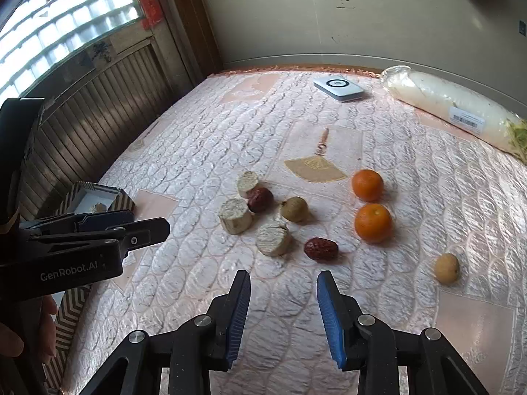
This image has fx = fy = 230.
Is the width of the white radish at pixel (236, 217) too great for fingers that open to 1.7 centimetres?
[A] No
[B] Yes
B
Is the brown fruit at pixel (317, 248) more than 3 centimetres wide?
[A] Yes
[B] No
B
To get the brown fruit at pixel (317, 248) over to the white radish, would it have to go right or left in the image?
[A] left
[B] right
A
